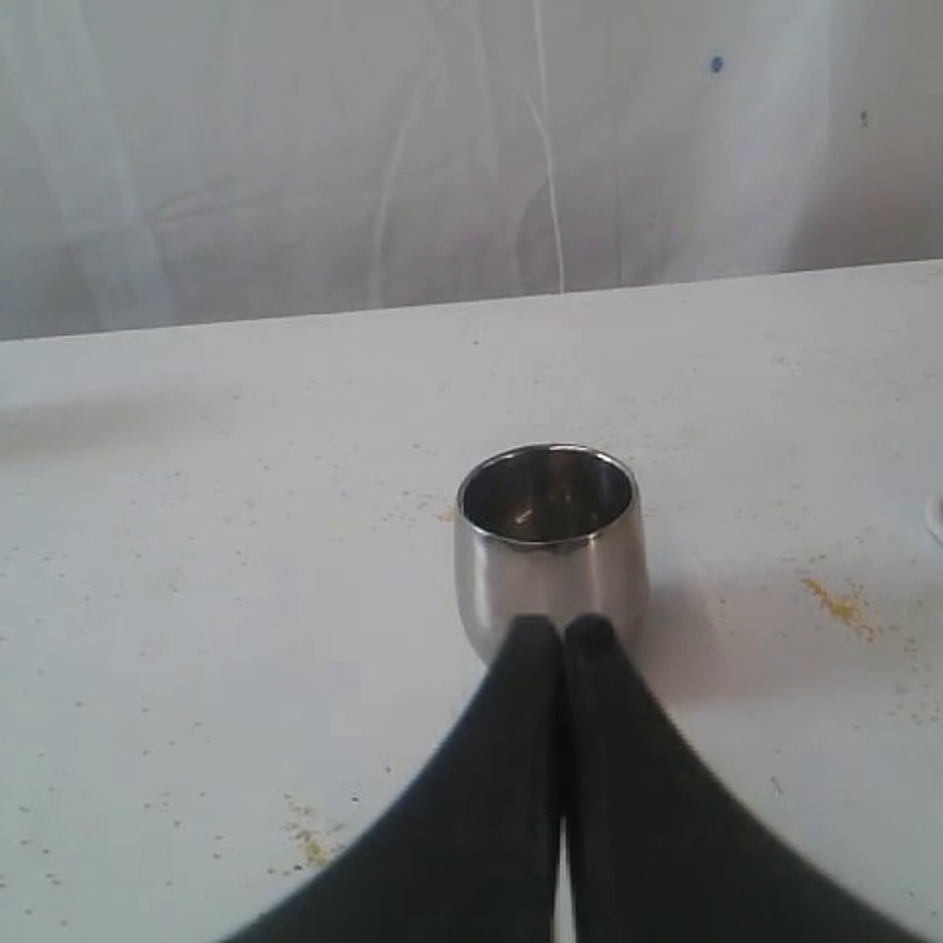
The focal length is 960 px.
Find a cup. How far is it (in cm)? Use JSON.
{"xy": [547, 515], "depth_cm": 38.6}
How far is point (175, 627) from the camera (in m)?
0.414
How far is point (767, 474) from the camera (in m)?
0.494
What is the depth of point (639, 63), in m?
0.715
